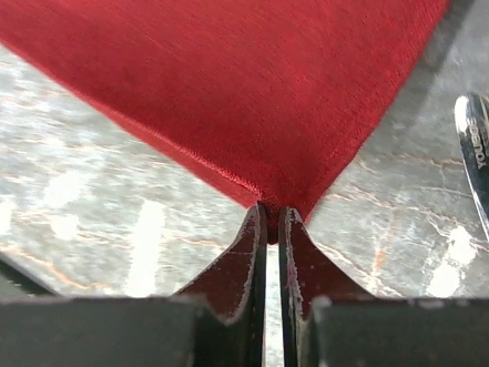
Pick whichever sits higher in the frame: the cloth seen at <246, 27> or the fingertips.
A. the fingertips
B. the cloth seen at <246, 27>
B
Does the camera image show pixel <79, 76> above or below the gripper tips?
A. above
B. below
A
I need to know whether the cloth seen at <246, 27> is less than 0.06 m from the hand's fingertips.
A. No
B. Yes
A
